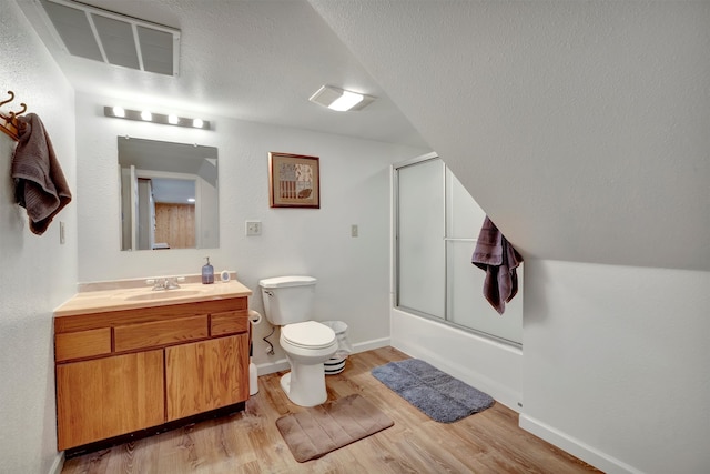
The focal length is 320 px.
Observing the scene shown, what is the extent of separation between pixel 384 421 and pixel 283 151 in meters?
2.18

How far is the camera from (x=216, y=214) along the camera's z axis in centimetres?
247

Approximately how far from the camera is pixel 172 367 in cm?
185

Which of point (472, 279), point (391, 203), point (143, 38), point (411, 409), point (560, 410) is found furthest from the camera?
point (391, 203)

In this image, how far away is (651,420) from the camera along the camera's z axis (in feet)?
4.65

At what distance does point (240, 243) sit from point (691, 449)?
277 cm

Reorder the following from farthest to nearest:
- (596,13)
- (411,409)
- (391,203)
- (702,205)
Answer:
(391,203) → (411,409) → (702,205) → (596,13)

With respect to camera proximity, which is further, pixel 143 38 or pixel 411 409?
pixel 411 409

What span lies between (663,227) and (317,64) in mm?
1734

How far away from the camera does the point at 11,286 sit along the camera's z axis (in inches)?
45.5

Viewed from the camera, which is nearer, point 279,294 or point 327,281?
point 279,294

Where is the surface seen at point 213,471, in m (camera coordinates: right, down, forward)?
(-0.71, 1.18, 1.59)

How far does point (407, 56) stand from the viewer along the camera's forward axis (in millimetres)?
1169

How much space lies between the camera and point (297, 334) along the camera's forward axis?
2215 mm

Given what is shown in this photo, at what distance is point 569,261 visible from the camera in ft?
5.57

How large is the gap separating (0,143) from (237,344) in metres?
1.47

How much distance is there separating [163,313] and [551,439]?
2310 mm

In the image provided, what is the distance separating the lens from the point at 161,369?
1.82 metres

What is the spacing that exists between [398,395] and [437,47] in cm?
218

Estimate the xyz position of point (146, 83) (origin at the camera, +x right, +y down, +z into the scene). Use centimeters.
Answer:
(-127, -93, 193)

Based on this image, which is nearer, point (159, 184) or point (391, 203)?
point (159, 184)

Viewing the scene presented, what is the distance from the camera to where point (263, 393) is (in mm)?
2363

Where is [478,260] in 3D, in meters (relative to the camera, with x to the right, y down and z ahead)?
(0.76, 0.14, 1.95)
